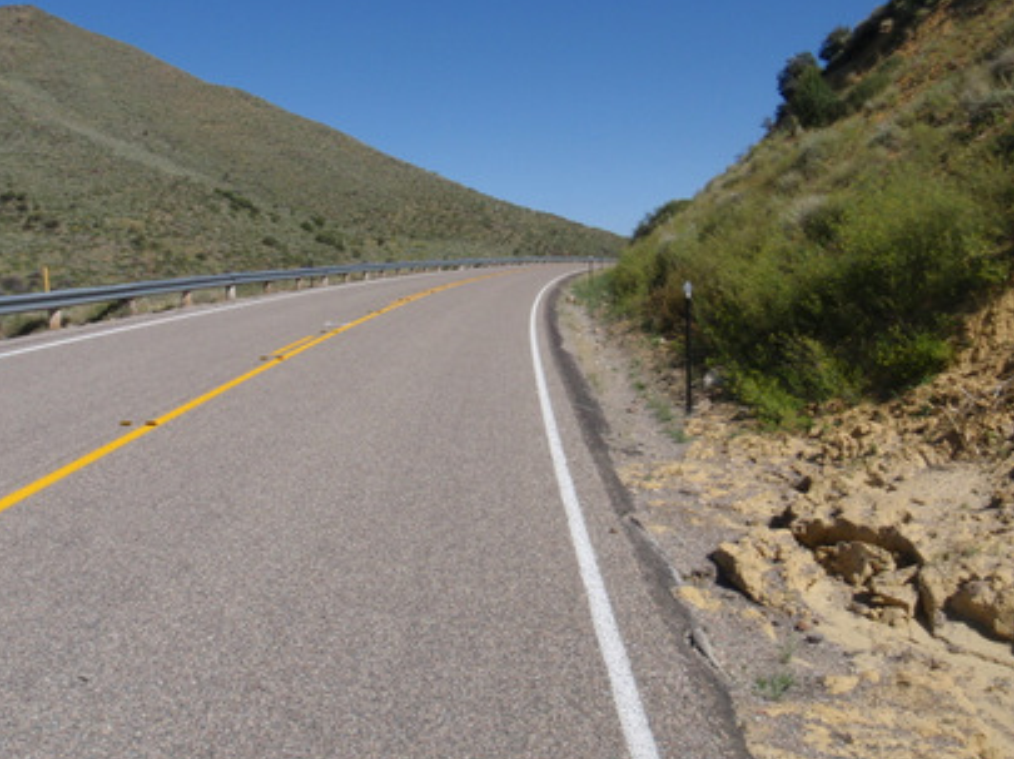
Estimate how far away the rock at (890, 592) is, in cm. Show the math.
Edge pixels: (870, 592), (918, 592)
Physical span ≈ 27.2 cm
Apparent span = 918 - 870 = 48 px
Focal length ≈ 900 px
Distance = focal length × physical span / apparent span = 900 × 27.2 / 48 = 510.0 cm
